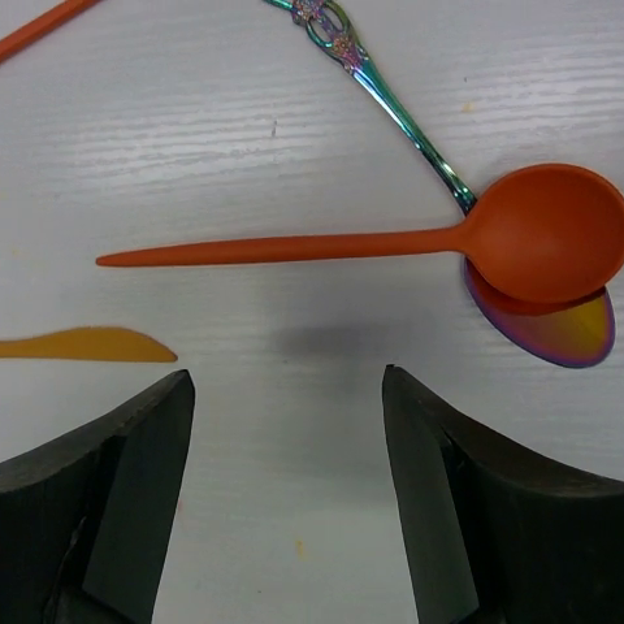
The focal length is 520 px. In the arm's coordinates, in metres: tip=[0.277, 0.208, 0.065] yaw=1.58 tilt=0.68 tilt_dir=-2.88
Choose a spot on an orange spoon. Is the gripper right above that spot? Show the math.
Orange spoon: at (544, 254)
Going straight down, the gripper lands at: (314, 343)
Offset right in the image ~ 0.073 m
Offset up in the image ~ 0.035 m
Image right, in the arm's axes = (cos(yaw), sin(yaw)) = (cos(1.58), sin(1.58)) = (-0.009, 1.000)
Image up, in the arm's axes = (-sin(yaw), cos(yaw)) = (-1.000, -0.009)
Move = offset right * image right + offset up * image up = 0.073 * (-0.009, 1.000) + 0.035 * (-1.000, -0.009) = (-0.036, 0.073) m
New position = tip + move = (0.277, 0.208) + (-0.036, 0.073) = (0.241, 0.281) m
Length of the move = sqrt((-0.036)**2 + 0.073**2) = 0.081 m
Lined up (within 0.02 m)? 0.081 >= 0.02, so no
